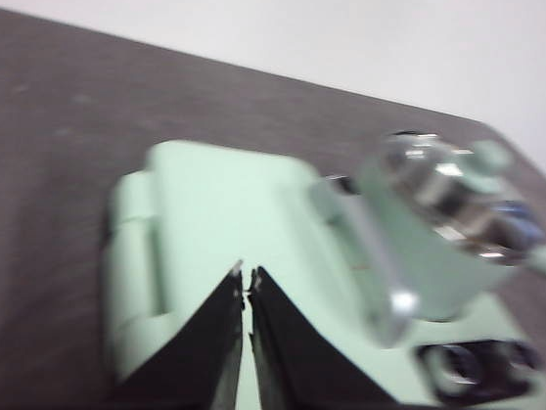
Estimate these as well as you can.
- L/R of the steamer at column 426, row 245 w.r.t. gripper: right
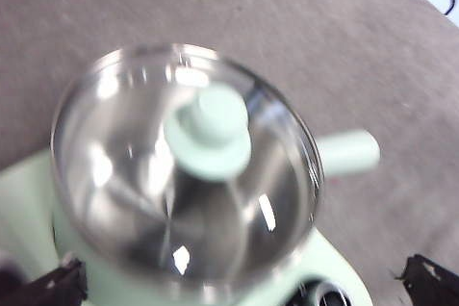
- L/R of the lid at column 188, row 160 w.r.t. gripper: left
